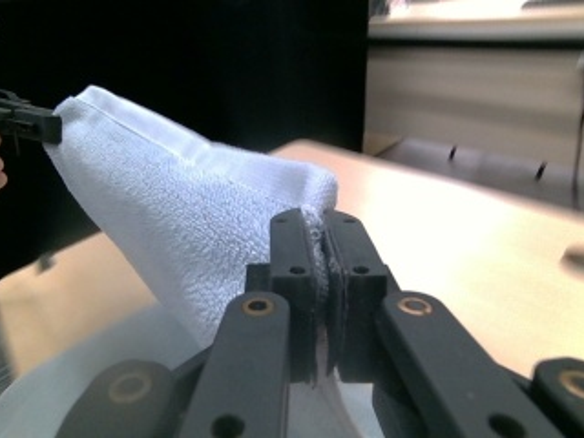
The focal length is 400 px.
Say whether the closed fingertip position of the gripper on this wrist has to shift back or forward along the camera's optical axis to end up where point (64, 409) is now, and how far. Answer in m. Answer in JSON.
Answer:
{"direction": "forward", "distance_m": 0.244}

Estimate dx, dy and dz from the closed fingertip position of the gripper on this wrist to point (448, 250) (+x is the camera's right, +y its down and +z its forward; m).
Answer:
(0.182, 0.032, 0.370)

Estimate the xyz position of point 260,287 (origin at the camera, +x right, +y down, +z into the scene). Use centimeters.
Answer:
(-0.7, 1.4, 8.3)

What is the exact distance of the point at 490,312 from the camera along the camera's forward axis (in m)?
0.395

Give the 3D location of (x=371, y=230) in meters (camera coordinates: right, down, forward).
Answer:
(0.106, 0.016, 0.538)

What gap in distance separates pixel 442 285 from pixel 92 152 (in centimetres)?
36.3

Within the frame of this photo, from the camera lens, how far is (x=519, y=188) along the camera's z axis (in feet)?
5.888

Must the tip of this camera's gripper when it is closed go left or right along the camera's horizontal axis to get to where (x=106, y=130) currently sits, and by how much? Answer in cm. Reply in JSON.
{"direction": "left", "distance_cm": 13.2}

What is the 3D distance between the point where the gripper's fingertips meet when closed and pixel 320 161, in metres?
0.644

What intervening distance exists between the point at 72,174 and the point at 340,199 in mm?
410

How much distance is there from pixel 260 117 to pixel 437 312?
125.9cm

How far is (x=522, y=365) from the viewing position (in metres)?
0.342

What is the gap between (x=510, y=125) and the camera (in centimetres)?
148.2

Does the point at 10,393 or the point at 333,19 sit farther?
the point at 333,19

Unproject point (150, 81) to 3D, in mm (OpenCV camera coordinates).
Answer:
(-382, -372, 1051)

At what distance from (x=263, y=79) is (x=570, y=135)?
1044 millimetres

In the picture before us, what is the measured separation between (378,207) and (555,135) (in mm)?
1156

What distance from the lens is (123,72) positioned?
1.006 meters

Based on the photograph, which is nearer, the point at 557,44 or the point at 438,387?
the point at 438,387

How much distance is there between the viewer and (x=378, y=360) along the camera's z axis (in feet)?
0.255

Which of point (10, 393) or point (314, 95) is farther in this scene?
point (314, 95)

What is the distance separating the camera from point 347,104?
1.456 meters

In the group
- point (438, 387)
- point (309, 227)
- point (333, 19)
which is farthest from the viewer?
point (333, 19)

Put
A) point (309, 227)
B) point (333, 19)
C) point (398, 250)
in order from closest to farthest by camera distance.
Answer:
point (309, 227)
point (398, 250)
point (333, 19)

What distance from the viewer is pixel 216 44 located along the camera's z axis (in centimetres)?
112.1

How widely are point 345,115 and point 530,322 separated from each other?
46.55 inches

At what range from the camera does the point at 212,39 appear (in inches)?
43.73
